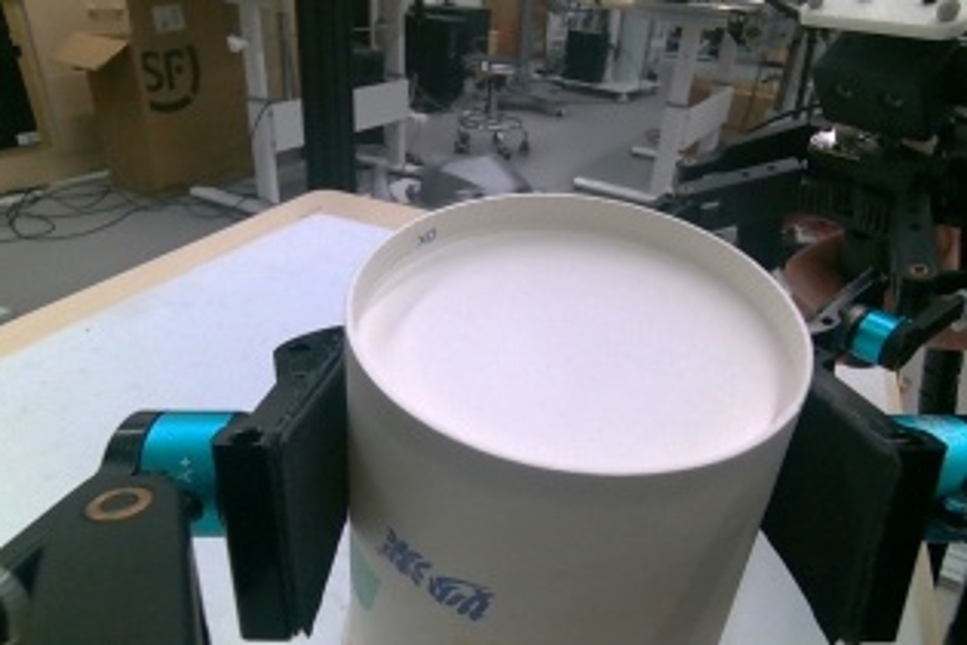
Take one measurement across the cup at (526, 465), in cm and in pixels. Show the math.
Physical span ~ 5.3 cm
Endpoints: (351, 463), (778, 470)
Apparent span = sqrt((778 - 351)**2 + (470 - 463)**2) = 427 px
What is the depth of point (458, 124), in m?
3.48
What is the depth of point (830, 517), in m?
0.09
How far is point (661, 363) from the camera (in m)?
0.09
